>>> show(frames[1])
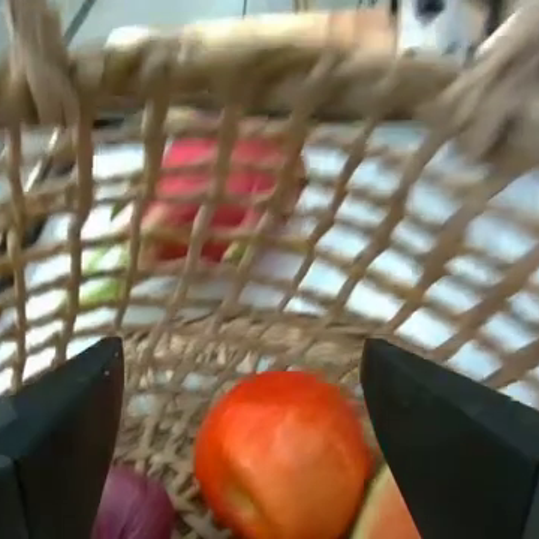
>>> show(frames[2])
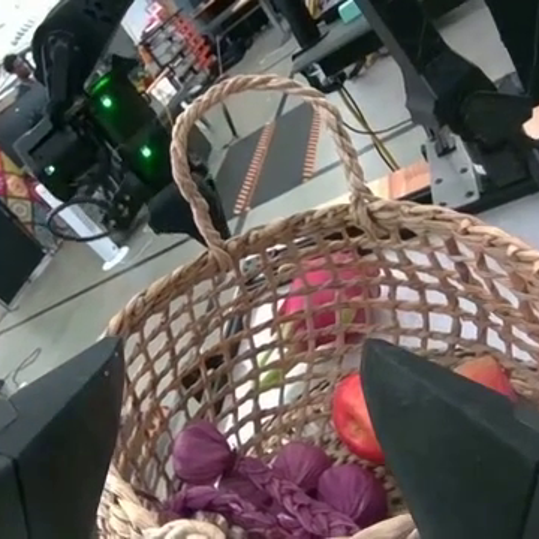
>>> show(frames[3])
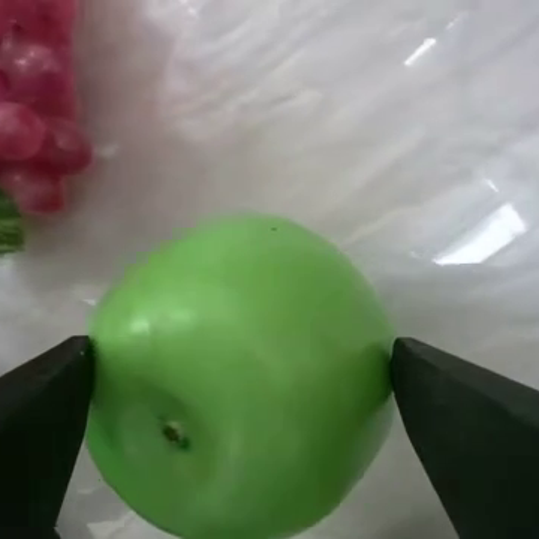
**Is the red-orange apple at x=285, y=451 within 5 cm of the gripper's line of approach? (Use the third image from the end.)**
no

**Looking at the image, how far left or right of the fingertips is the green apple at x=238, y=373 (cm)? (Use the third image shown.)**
Maybe 0.3 cm to the left.

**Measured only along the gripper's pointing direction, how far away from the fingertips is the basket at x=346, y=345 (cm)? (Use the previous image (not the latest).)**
29.9 cm forward.

